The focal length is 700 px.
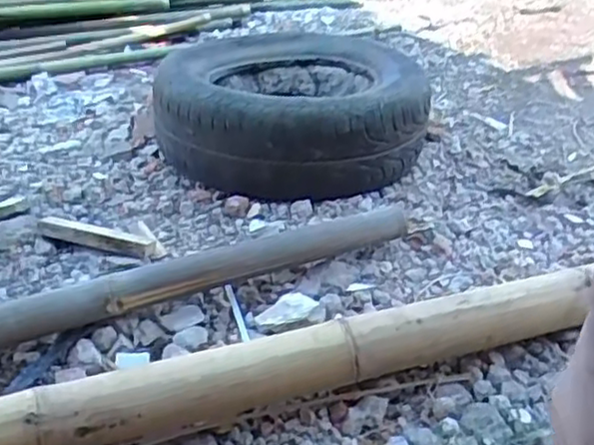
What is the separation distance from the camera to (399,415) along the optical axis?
963 mm

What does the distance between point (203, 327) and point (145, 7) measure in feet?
4.652

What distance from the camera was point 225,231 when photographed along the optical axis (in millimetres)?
1326

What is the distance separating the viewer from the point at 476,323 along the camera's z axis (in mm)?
994

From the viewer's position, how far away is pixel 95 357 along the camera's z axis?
0.997m

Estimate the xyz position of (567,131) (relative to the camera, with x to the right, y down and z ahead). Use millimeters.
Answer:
(684, -231, 1793)

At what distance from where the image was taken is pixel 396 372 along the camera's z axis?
3.235ft

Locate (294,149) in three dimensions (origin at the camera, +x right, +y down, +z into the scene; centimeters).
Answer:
(-0.6, -14.1, 134.9)

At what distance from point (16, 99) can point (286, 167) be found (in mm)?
859

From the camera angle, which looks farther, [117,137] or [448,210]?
[117,137]

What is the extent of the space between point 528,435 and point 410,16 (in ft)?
6.443

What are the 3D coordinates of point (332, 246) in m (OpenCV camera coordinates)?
(0.062, 0.042, 1.211)

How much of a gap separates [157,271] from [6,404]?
1.009 ft

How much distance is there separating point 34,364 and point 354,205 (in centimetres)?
68.7

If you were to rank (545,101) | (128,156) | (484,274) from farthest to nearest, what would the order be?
(545,101) > (128,156) > (484,274)

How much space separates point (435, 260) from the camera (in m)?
1.267

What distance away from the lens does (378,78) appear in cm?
153.1

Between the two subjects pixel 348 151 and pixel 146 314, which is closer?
pixel 146 314

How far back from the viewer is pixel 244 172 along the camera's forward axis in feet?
4.430

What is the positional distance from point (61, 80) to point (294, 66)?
64.5cm

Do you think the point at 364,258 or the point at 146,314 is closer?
the point at 146,314

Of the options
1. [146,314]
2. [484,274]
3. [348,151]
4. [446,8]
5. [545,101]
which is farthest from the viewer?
[446,8]

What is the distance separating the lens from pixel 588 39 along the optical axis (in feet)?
7.889
